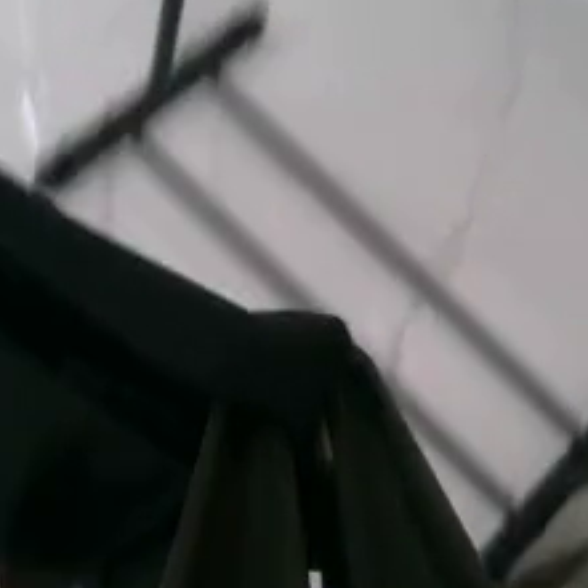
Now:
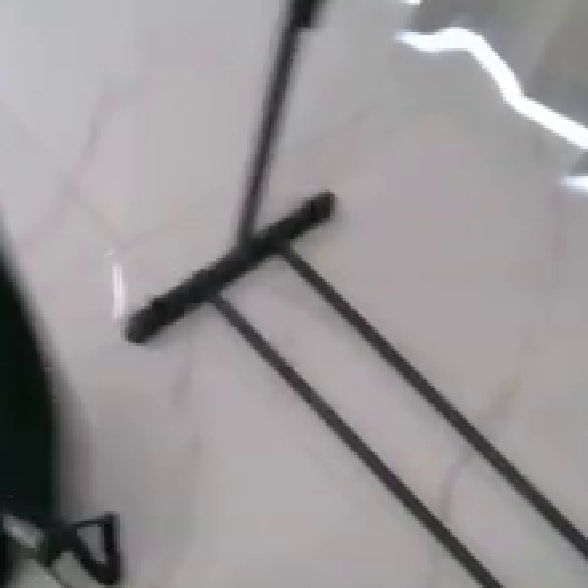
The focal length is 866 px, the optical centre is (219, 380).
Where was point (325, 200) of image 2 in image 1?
[257, 11]
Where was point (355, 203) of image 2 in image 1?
[291, 15]
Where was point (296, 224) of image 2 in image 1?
[224, 42]
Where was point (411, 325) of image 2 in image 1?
[356, 156]
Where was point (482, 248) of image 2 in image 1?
[434, 62]
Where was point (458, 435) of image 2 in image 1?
[410, 278]
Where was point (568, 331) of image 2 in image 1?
[527, 155]
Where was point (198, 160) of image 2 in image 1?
out of view
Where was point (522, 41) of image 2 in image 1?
out of view
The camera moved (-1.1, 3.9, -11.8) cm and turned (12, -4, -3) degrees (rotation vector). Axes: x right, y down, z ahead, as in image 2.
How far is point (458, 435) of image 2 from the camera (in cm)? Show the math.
In image 1: (410, 278)
Lens distortion: small
Without the rotation = (410, 278) rotated by (-12, 4, 3) degrees = (475, 472)
Shift in y = 472 - 435 = 37 px
Pixels from centre = 472 - 380 = 92 px
Depth = (focal length · move down - pixels from centre · move ahead) / shift = (866 · 3.9 - 92 · (-11.8)) / 37 = (3377.4 - (-1085.6)) / 37 = 4463 / 37 = 120.6 cm
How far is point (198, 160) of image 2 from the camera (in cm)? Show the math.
In image 1: out of view, so can't triangulate
Depth by eye ≈ 137.8 cm
